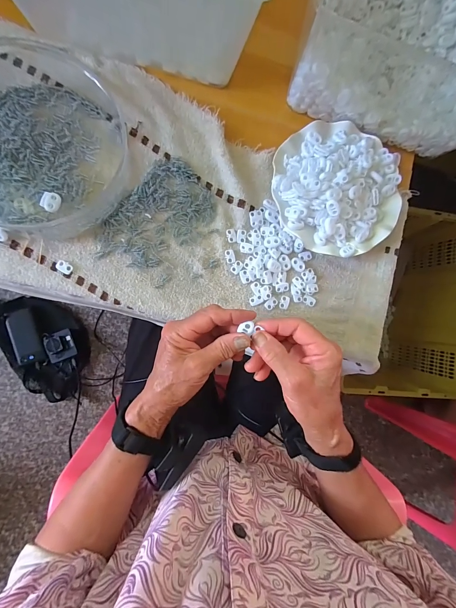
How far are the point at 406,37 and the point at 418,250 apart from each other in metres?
0.627

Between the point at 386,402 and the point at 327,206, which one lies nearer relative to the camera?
the point at 327,206

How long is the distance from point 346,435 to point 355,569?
0.351 feet

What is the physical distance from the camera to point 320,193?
1.189 ft

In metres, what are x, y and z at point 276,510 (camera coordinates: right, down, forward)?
(0.052, 0.225, 0.304)

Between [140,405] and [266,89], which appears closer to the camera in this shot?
[140,405]

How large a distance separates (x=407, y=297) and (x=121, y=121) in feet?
3.050

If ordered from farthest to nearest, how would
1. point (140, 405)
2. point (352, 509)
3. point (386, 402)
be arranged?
point (386, 402)
point (352, 509)
point (140, 405)

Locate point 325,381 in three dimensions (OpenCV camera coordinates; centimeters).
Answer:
(9.2, 7.3, 26.4)

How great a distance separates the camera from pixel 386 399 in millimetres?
888

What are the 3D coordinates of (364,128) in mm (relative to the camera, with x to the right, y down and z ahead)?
(195, -250, 398)

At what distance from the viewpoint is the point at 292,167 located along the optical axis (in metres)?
0.370

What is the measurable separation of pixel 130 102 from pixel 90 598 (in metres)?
0.515

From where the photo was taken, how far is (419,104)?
0.405 meters

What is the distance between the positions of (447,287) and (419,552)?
70.3 cm

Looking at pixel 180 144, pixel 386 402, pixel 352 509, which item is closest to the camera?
pixel 352 509

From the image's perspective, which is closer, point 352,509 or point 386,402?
point 352,509

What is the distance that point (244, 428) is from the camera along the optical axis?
0.394 metres

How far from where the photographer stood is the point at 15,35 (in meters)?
0.332

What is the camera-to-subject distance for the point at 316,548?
267 mm

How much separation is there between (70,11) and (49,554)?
0.599 meters

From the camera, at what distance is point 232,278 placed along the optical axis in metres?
0.377

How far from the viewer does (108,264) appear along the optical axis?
1.160 feet
